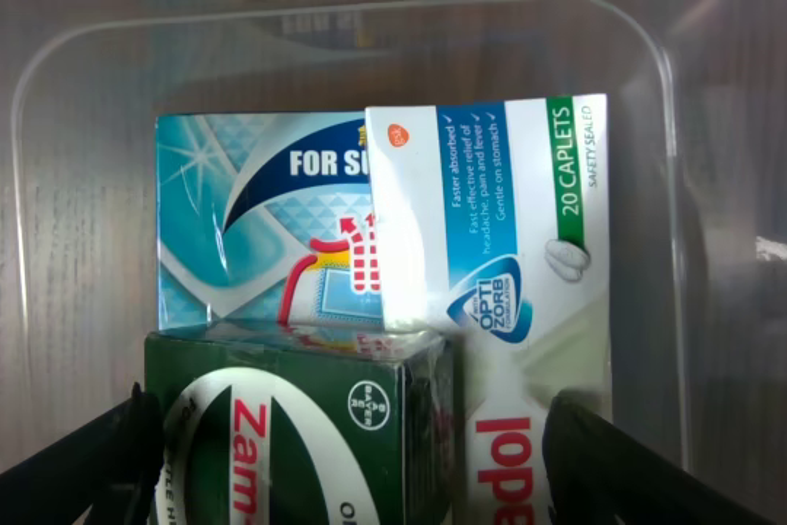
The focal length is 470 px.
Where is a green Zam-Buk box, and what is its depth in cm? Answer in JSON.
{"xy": [309, 409], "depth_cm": 7.8}
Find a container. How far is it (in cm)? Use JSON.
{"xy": [34, 86], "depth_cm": 15.1}
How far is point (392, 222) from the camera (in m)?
0.096
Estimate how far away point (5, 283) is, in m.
0.155
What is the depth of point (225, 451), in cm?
8.6
